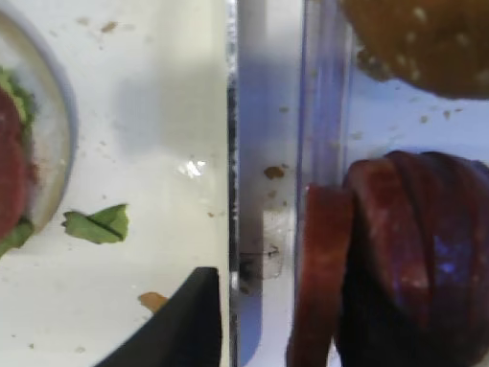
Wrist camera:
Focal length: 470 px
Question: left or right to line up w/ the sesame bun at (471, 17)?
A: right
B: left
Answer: A

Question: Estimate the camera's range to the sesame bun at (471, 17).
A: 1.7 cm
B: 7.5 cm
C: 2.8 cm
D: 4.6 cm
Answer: B

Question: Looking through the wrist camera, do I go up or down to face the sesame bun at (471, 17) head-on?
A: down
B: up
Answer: B

